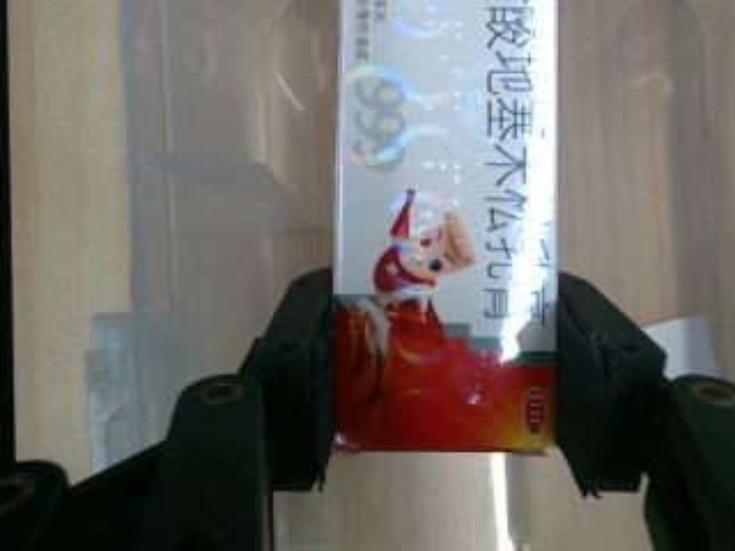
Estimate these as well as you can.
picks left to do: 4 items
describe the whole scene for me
A black two-jaw gripper has a carton with Chinese text and a cartoon figure between its jaws. Below it is a transparent container on a light wood-grain surface.
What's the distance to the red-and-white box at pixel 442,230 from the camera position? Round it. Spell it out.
Four inches.
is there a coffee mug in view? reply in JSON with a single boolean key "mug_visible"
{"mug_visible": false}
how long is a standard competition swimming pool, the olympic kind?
An Olympic swimming pool is 50 metres long.
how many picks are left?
There are 4 items left to pick.
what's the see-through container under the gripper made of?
It looks like clear plastic.
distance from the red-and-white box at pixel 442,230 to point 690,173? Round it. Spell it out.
Six inches.
